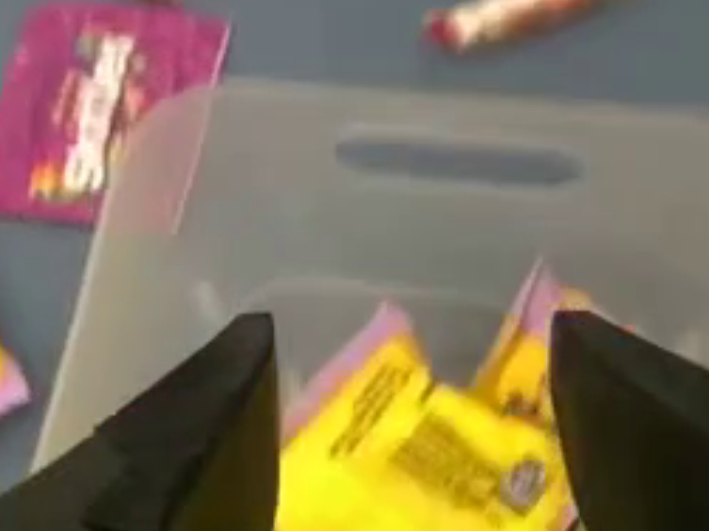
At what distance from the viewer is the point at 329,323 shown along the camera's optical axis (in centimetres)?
25.6

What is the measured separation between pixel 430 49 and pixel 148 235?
0.132 metres

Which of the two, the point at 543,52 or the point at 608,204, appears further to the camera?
the point at 543,52

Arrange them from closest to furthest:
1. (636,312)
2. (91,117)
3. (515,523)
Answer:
(515,523) < (636,312) < (91,117)

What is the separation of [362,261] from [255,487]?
0.160 metres

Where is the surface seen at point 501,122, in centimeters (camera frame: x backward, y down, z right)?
(-19.2, -3.0, 3.1)

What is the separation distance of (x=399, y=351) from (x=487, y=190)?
42mm

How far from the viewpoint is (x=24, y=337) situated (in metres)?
0.260

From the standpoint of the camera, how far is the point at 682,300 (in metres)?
0.226

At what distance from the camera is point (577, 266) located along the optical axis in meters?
0.232

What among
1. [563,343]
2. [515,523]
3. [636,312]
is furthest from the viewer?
[636,312]

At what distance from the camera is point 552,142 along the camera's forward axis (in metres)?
0.194

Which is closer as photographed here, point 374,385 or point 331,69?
point 374,385

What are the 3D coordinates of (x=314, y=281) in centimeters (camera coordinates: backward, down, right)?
(-25.8, 0.4, -1.1)

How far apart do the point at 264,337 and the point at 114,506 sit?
1.41 inches

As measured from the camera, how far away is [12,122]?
0.947 ft

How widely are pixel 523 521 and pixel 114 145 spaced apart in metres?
0.165

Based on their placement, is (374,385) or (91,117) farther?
(91,117)

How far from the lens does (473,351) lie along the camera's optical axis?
0.249 m

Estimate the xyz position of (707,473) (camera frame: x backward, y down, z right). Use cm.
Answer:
(-7.3, 1.6, 2.7)

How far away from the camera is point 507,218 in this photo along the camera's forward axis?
22.0cm

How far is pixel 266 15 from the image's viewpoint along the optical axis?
30.4 centimetres

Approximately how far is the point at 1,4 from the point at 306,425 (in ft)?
0.652
